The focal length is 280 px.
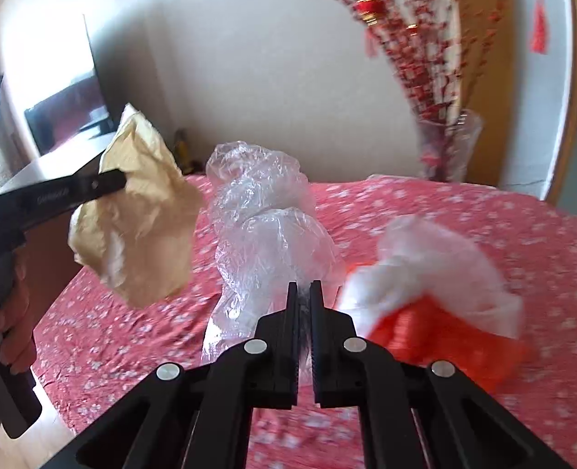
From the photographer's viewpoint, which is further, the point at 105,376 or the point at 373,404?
the point at 105,376

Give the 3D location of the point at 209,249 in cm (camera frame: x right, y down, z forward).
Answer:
(-8.8, 1.7, 30.9)

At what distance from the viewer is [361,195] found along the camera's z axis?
0.316 m

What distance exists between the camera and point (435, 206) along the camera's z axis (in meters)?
0.275

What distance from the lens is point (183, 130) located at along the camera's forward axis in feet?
3.417

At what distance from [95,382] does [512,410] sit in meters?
0.342

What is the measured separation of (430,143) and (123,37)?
120.4cm

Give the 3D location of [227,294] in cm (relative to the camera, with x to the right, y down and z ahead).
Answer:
(-3.2, 3.1, 14.3)

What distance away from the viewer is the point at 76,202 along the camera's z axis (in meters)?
0.143

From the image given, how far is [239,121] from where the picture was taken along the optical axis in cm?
92.4

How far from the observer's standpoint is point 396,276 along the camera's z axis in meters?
0.167

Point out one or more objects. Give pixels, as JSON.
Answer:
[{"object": "clear crumpled plastic bag", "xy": [269, 224]}, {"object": "glass vase", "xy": [450, 146]}, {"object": "red flowered cloth", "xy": [558, 270]}]

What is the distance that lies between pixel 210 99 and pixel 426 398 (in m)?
1.038

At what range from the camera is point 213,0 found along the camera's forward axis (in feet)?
2.084

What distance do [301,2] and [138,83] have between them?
0.762 metres

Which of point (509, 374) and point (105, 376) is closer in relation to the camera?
point (509, 374)

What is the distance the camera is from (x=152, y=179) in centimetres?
22.6

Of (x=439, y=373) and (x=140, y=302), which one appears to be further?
(x=140, y=302)
